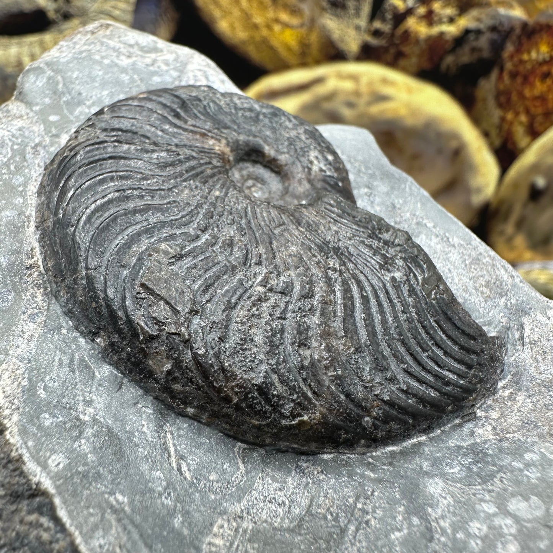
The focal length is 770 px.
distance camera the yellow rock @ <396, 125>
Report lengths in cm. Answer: About 14.2 cm.
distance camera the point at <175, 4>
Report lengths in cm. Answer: About 15.5 cm.
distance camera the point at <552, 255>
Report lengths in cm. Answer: About 12.7 cm.
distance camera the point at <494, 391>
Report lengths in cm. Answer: About 8.9 cm.
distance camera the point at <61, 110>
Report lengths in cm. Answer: About 9.9 cm.
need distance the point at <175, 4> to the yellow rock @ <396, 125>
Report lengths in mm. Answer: It comes to 52 mm.
